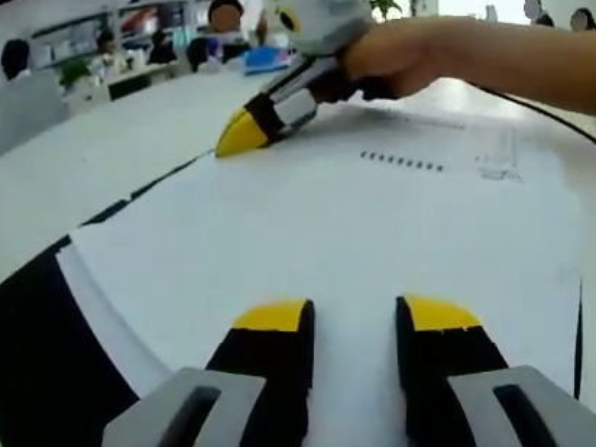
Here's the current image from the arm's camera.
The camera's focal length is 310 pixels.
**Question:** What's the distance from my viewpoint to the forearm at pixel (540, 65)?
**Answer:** The range from the camera to the forearm at pixel (540, 65) is 17 centimeters.

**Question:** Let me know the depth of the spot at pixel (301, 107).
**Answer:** Seen from the camera, the spot at pixel (301, 107) lies at a depth of 24 centimeters.

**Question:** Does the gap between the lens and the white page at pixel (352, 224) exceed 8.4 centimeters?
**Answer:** Yes.

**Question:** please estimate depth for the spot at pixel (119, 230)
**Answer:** The camera is separated from the spot at pixel (119, 230) by 20 centimeters.

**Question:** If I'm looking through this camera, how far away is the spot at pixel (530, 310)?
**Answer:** The distance between the lens and the spot at pixel (530, 310) is 10 centimeters.

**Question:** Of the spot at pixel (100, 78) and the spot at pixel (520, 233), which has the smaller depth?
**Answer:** Checking the spot at pixel (100, 78) against the spot at pixel (520, 233), the one with less depth is the spot at pixel (520, 233).

